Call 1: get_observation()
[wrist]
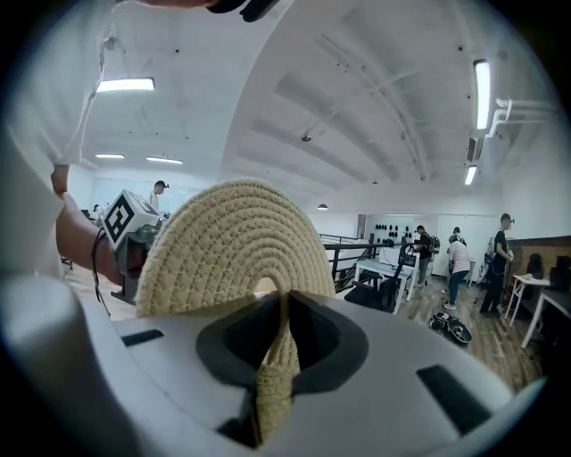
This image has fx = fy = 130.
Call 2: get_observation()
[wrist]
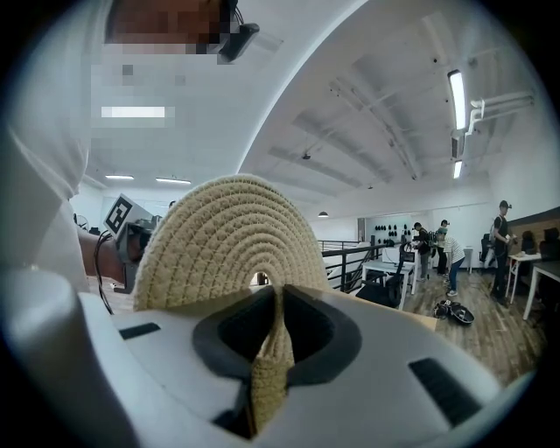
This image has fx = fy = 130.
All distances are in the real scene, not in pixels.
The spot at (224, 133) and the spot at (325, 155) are 2.89 m apart.
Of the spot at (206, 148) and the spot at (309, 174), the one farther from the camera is the spot at (309, 174).
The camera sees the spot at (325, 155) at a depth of 3.64 m.
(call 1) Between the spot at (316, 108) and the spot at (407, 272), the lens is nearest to the spot at (407, 272).
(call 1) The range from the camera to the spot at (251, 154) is 4.38 m.
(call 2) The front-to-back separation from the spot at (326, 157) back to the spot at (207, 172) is 0.89 m.
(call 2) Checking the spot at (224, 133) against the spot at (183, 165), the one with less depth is the spot at (224, 133).
